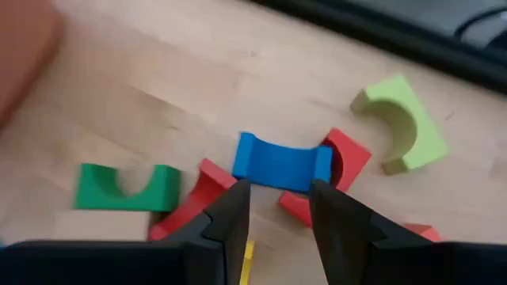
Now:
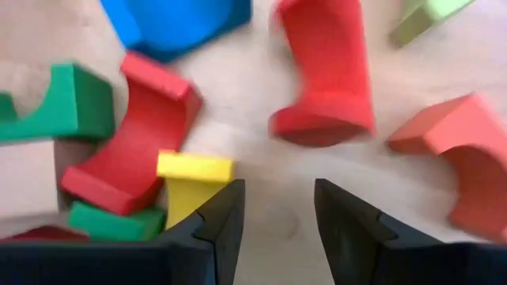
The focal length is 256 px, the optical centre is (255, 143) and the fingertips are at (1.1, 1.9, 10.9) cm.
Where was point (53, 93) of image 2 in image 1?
[152, 184]
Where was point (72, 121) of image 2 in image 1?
[159, 201]
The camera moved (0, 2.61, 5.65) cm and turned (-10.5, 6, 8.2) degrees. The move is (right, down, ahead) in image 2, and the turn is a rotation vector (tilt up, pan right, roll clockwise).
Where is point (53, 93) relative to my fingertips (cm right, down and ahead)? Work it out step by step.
Match in image 1: (152, 184)
Lens distortion: small
Without the rotation = (152, 184) rotated by (10.5, -6, -8.2) degrees = (125, 154)
Parallax in x = 125 - 53 = 72 px
Pixels from centre = 125 - 255 = -130 px
Depth = (focal length * move right - pixels from centre * move ahead) / parallax = (256 * 0 - (-130) * 5.65) / 72 = (0 - (-734.5)) / 72 = 734.5 / 72 = 10.2 cm
Right of the camera = (x - centre x) * depth / focal length = (53 - 255) * 10.2 / 256 = -8.0 cm
Down from the camera = (y - centre y) * depth / focal length = (93 - 143) * 10.2 / 256 = -2.0 cm
From the fingertips = (right, down, depth) - fingertips = (-8.0, -2.0, 10.2) - (1.1, 1.9, 10.9) = (-9.1, -3.9, -0.7) cm
Between the fingers? no
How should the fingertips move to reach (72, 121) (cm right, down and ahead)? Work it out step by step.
Match in image 1: (159, 201)
Lens distortion: small
Without the rotation = (159, 201) rotated by (10.5, -6, -8.2) degrees = (137, 170)
Parallax in x = 137 - 72 = 65 px
Pixels from centre = 137 - 255 = -118 px
Depth = (focal length * move right - pixels from centre * move ahead) / parallax = (256 * 0 - (-118) * 5.65) / 65 = (0 - (-666.7)) / 65 = 666.7 / 65 = 10.3 cm
Right of the camera = (x - centre x) * depth / focal length = (72 - 255) * 10.3 / 256 = -7.4 cm
Down from the camera = (y - centre y) * depth / focal length = (121 - 143) * 10.3 / 256 = -0.9 cm
From the fingertips = (right, down, depth) - fingertips = (-7.4, -0.9, 10.3) - (1.1, 1.9, 10.9) = (-8.5, -2.8, -0.6) cm
Between the fingers? no
